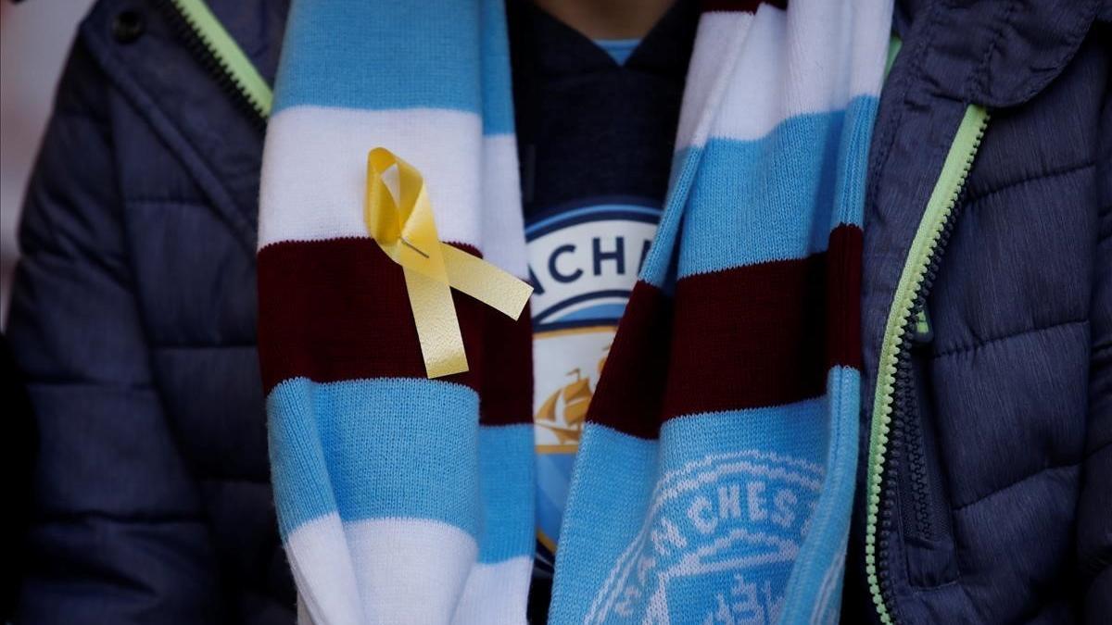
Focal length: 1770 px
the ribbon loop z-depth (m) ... 0.687
